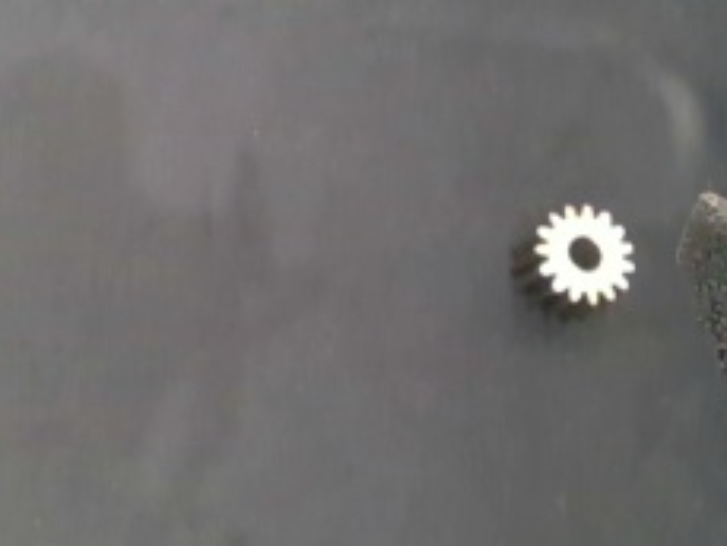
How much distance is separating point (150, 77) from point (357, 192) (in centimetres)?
10.1

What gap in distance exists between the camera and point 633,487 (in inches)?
17.42

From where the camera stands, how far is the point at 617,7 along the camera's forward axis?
1.673 feet

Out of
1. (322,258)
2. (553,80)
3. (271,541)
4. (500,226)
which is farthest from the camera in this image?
(553,80)

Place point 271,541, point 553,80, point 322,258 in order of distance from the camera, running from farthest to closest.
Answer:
point 553,80
point 322,258
point 271,541

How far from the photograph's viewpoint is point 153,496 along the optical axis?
1.260 ft

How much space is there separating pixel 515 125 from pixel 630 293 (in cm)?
8.9

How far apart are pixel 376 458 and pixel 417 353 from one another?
4.7 cm

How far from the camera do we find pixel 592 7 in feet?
1.660

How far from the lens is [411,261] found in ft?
1.449

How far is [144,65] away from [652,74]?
0.238m

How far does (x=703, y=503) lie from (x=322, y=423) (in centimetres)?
16.3

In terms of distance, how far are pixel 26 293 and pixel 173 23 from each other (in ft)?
0.446

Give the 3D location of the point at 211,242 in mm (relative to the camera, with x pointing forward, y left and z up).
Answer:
(418, 63, 12)

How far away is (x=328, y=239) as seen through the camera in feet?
1.422

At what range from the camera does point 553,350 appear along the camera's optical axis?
44.9cm

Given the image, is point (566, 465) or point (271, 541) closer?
point (271, 541)

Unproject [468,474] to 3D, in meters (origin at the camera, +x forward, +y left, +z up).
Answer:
(0.424, -0.040, -0.080)

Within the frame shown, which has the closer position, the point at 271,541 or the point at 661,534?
the point at 271,541

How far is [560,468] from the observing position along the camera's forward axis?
1.430 feet

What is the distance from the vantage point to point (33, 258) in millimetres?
394

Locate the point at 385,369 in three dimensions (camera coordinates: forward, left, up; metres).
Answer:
(0.425, -0.007, -0.039)
